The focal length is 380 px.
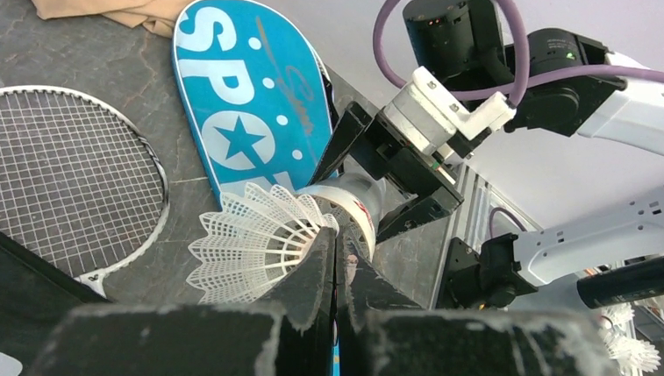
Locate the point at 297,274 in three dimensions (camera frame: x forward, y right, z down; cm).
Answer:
(9.4, -0.8, 2.1)

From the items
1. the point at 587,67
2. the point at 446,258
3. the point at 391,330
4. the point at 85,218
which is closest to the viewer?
the point at 391,330

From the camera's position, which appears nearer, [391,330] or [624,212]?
[391,330]

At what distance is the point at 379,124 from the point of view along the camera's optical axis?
32.0 centimetres

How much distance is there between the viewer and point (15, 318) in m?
0.313

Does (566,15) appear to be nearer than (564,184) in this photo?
Yes

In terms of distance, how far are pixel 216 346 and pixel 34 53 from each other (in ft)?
1.904

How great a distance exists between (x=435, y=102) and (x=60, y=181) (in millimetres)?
399

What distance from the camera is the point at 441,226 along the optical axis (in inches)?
27.64

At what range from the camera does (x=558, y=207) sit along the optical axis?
2.712 ft

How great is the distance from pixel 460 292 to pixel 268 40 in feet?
1.698

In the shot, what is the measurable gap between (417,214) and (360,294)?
22.9 centimetres

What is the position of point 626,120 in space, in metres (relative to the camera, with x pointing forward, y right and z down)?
(0.303, 0.242, -0.056)

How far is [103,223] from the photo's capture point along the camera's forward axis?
16.11 inches

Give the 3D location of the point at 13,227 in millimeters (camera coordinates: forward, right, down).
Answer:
(368, -306, 38)

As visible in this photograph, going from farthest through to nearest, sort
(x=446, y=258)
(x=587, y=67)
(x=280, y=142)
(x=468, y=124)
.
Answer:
(x=446, y=258) > (x=280, y=142) > (x=587, y=67) > (x=468, y=124)

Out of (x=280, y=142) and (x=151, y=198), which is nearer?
(x=151, y=198)

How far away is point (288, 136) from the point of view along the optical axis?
22.64 inches

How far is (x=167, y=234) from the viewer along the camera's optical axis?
44.6 cm

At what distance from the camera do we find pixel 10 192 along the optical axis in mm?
382

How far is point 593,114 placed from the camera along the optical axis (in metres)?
0.301

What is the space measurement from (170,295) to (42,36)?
36.3cm

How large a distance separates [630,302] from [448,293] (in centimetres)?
47.1
